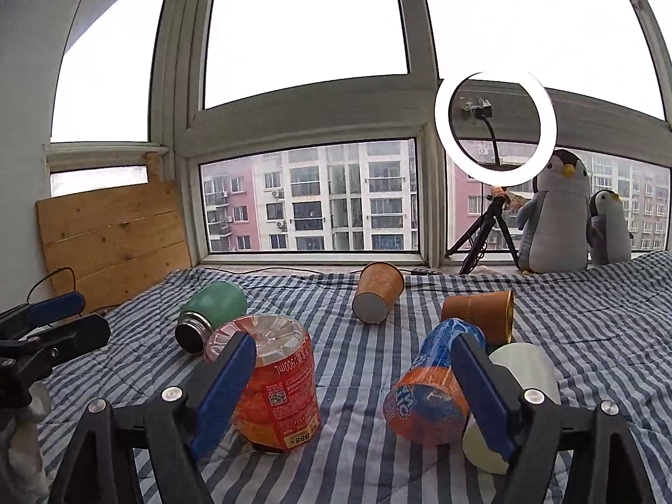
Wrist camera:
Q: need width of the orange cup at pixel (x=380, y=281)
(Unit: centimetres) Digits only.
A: 6.0
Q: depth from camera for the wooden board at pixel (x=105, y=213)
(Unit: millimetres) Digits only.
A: 491
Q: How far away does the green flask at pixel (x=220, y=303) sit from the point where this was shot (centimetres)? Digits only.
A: 37.2
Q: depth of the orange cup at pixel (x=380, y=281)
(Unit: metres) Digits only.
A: 0.424
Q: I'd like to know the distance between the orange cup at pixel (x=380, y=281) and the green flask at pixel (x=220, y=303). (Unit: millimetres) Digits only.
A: 231
